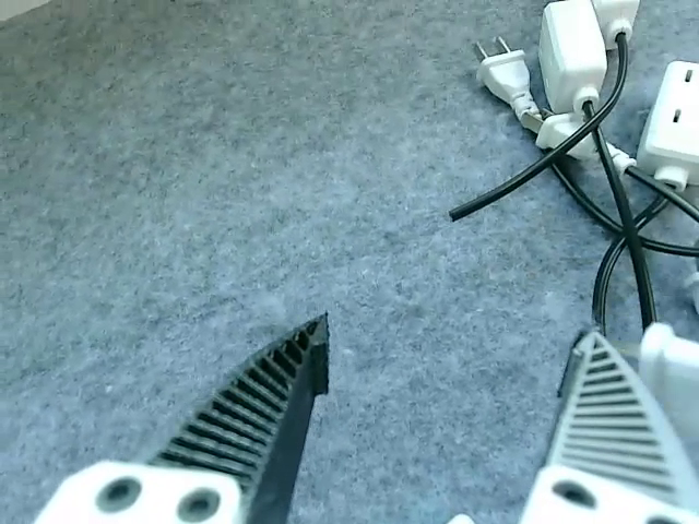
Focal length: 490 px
Estimate the distance from the camera to pixel (488, 383). Give it in inches. 7.7
Along the viewing direction, how far away is pixel (677, 316) (inches)? 7.7
Work out how far pixel (211, 360) is from the camera's viewpoint. Give it in inches. 8.6
Estimate depth: pixel (407, 93). Give it in inches. 10.7
How far away from the viewer does pixel (108, 155) sit (inches)? 11.3
What's the range from the camera to pixel (510, 320) (inches)? 8.1
What is the distance between the camera and pixel (102, 389) (inches)? 8.7
